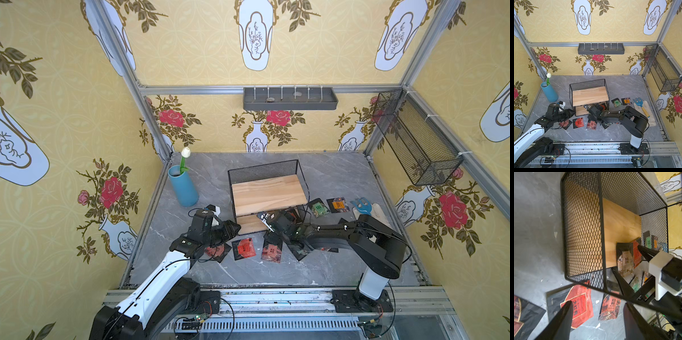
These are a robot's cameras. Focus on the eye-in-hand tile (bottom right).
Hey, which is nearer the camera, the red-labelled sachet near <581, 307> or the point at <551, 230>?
point at <551, 230>
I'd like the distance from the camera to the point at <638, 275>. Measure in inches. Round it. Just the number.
15
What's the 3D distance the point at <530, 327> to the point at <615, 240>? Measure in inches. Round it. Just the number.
9
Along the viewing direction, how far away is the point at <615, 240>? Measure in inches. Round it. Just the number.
9
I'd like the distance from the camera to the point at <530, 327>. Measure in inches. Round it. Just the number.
5
